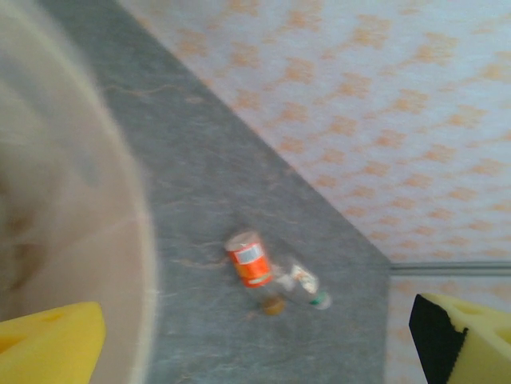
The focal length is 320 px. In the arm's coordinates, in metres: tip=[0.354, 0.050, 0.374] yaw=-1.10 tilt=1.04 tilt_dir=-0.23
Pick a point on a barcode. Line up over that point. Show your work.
Barcode: at (245, 256)
Spot straight below the gripper: (150, 300)
Gap right in the picture ≈ 0.294 m
Gap up in the picture ≈ 0.044 m
Picture right, in the arm's axes = (cos(yaw), sin(yaw)) = (cos(-1.10), sin(-1.10)) = (0.454, -0.891)
Picture up, in the arm's axes = (-sin(yaw), cos(yaw)) = (0.891, 0.454)
Move = gap right × picture right + gap up × picture up = 0.294 × (0.454, -0.891) + 0.044 × (0.891, 0.454) = (0.173, -0.242) m
New position = tip + move = (0.354, 0.050) + (0.173, -0.242) = (0.527, -0.192) m
Distance to move = √(0.173² + (-0.242)²) = 0.297 m
Lined up before the move (within 0.02 m)? 0.297 ≥ 0.02, so no
